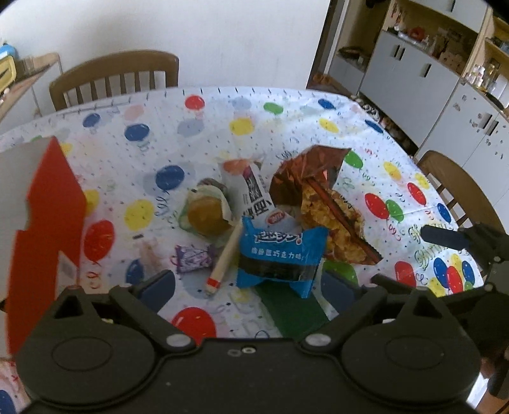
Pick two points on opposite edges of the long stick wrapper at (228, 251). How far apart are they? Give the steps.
Physical span ≈ 7.3 cm
Endpoints: (208, 293), (242, 225)
Span in the image = √((242 - 208)² + (293 - 225)²) = 76 px
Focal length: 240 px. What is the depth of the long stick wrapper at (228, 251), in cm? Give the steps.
Distance = focal length · physical span / span in the image = 240 · 7.3 / 76 = 23.1 cm
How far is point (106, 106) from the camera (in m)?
0.375
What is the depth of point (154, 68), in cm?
57.6
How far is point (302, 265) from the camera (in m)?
0.195
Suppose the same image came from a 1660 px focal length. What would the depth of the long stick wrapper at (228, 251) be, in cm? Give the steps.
Distance = focal length · physical span / span in the image = 1660 · 7.3 / 76 = 159.4 cm
